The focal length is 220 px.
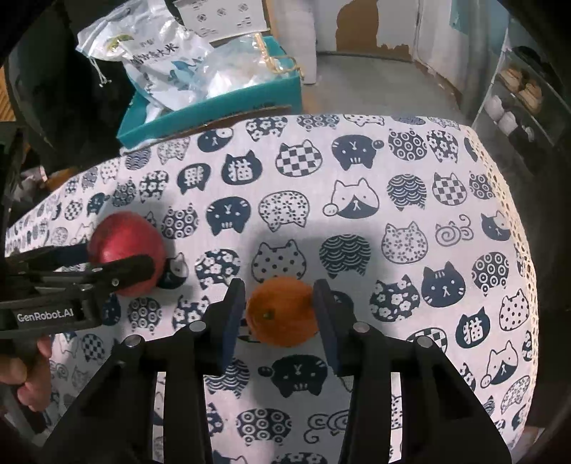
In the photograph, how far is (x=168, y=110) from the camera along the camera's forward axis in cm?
36.2

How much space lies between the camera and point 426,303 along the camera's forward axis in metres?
0.132

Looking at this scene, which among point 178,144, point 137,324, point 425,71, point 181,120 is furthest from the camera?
point 425,71

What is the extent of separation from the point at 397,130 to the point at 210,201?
0.191 meters

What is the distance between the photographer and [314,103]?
81.2 centimetres

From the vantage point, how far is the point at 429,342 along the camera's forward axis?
61 mm

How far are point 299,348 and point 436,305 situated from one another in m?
0.110

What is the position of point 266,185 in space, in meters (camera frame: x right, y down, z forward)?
(-0.008, -0.040, 0.192)

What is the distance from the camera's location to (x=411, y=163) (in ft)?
0.552

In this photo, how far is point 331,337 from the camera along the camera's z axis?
0.078 metres

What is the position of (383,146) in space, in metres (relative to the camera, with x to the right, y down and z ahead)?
(0.097, -0.076, 0.173)

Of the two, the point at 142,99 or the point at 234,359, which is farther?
the point at 142,99

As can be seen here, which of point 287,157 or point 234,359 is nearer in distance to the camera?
point 234,359

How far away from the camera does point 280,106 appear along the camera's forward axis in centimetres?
33.3

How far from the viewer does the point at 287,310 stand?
0.105 m

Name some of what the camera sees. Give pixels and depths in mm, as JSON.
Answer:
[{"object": "apple", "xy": [121, 236], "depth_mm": 135}]

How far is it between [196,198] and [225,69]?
28.3 cm

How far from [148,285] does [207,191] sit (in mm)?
100
